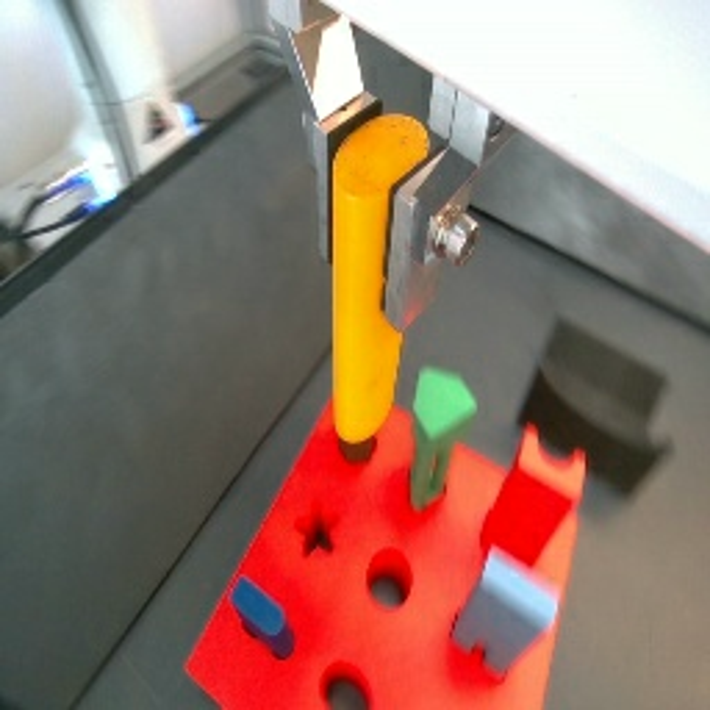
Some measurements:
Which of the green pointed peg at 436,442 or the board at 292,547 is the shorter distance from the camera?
The green pointed peg.

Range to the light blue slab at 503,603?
24.4 cm.

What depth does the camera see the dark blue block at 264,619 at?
28.0 cm.

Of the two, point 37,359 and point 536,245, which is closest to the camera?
Point 37,359.

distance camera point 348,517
36.6 cm.

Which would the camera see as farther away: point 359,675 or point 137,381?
Point 137,381.

